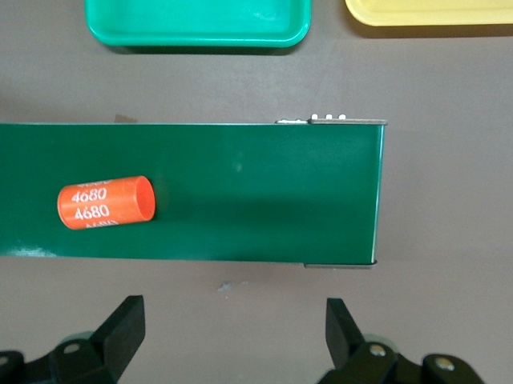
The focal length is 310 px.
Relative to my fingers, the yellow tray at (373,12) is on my right.
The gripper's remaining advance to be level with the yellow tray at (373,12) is 195 mm.
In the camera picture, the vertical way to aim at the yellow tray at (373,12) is up.
